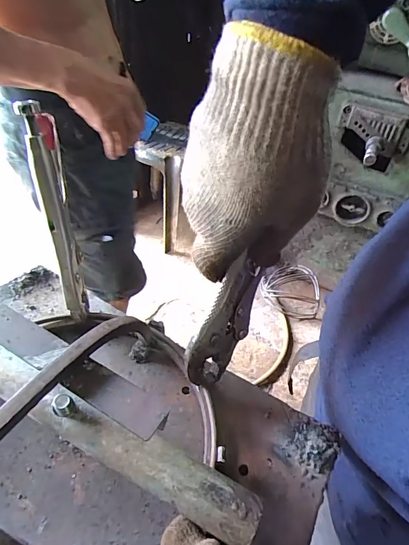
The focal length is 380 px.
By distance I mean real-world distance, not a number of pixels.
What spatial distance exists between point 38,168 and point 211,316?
6.43 inches

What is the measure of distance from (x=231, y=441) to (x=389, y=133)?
3.420ft

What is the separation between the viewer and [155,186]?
6.212 ft

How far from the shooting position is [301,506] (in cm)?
27.6

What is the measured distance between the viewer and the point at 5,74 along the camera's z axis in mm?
499

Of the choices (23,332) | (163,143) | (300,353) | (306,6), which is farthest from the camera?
(163,143)

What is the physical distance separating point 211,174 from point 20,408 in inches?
6.32

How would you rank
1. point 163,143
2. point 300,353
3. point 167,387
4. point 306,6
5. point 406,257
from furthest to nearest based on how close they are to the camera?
point 163,143 > point 300,353 > point 167,387 > point 406,257 > point 306,6

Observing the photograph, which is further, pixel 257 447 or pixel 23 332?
pixel 257 447

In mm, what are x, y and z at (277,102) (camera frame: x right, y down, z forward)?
(34, -79, 175)

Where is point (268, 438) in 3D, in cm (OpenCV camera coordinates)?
(5.2, 13.6, 30.7)

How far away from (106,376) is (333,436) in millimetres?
193

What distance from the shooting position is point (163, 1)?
1578 mm

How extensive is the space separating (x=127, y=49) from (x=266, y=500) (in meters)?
1.814

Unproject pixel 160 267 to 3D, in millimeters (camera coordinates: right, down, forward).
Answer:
(-187, -21, 1607)

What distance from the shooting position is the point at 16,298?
37.7 centimetres

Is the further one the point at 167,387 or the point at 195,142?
the point at 167,387

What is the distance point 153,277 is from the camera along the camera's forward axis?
1.572m

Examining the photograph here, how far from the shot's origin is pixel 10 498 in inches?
10.55

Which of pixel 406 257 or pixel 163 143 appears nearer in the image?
pixel 406 257

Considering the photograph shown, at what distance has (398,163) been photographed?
1.112 m

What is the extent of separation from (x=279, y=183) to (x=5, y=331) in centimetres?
19.7

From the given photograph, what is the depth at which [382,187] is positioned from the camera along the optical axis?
118.3 cm
